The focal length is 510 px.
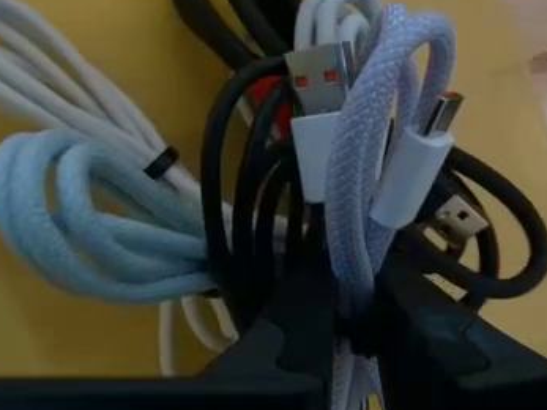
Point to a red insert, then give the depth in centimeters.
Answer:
(305, 81), 10.0 centimeters

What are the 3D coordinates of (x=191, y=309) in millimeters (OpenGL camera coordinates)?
(-22, -29, -142)

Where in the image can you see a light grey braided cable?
(366, 139)

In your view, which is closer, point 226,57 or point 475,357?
point 475,357

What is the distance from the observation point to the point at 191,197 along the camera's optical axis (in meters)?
0.125

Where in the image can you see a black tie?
(163,163)

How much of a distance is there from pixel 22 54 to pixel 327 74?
7.5 cm

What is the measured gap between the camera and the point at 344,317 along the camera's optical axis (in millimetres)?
95

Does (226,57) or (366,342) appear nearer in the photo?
(366,342)

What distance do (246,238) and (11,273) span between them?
0.064 metres

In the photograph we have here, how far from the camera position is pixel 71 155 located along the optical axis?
0.104 m

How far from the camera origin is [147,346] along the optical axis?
148mm

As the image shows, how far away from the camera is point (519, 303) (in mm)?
224

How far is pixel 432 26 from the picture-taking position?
85 millimetres

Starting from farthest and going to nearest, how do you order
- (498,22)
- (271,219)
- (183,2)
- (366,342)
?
(498,22) > (183,2) > (271,219) > (366,342)

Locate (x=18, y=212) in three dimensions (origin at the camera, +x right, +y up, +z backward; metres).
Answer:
(-0.044, -0.001, -0.092)

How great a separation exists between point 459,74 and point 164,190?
15.1cm

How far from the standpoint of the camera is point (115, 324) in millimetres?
144

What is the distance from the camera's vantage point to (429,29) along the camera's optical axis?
8.5 centimetres

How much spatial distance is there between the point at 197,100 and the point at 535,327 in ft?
0.601
